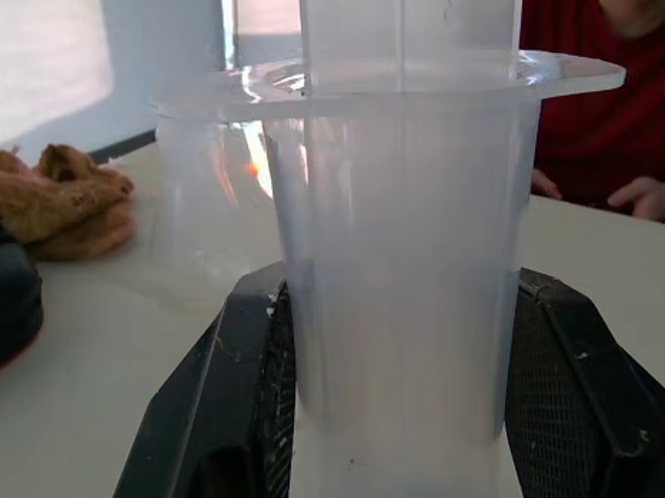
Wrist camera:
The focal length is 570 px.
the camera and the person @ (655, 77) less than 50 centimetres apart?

No.

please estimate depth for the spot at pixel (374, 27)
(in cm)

6.9 centimetres.

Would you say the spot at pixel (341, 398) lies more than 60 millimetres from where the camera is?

Yes.

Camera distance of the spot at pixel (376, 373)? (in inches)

3.3 inches, roughly.

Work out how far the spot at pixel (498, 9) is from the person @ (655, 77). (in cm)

About 97.0 centimetres apart.

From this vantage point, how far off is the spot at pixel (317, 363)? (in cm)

That's 8.7 centimetres.

